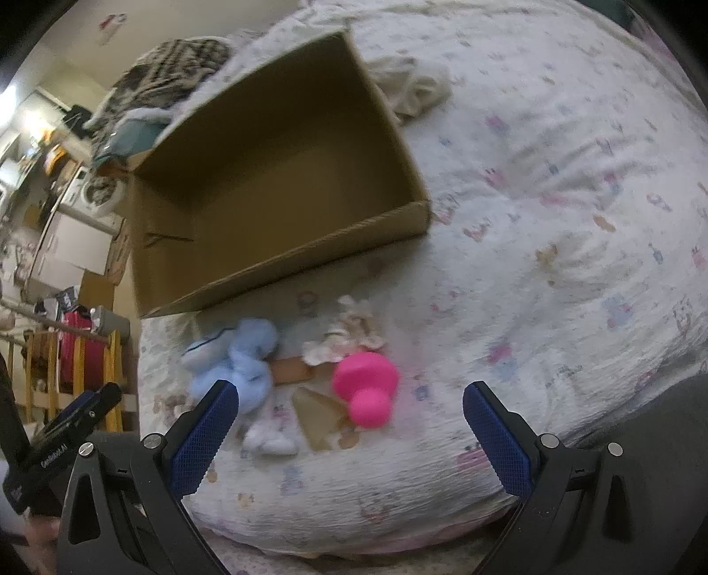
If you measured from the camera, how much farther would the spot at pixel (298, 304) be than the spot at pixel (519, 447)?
Roughly 19.0 centimetres.
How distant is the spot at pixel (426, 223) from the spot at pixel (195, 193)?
Approximately 31.0 centimetres.
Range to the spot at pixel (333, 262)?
Depth: 24.8 centimetres.
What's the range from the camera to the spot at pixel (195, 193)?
It's roughly 30.8 centimetres from the lens.
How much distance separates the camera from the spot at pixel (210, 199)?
30.1 centimetres or so.
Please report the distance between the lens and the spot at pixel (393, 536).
Roughly 15.4 centimetres.
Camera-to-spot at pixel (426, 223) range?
Looks like 19.3 centimetres.
